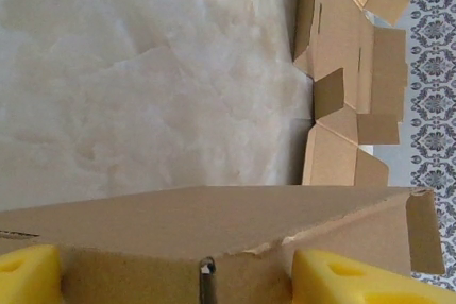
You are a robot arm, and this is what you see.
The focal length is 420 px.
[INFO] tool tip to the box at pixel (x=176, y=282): 1.8 cm
